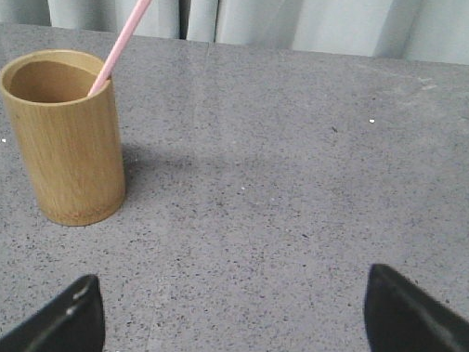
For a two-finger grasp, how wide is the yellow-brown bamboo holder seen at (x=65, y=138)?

0.075 m.

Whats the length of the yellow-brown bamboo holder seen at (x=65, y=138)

0.148 m.

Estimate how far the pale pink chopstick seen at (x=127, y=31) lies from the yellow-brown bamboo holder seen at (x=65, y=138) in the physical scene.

0.090 m.

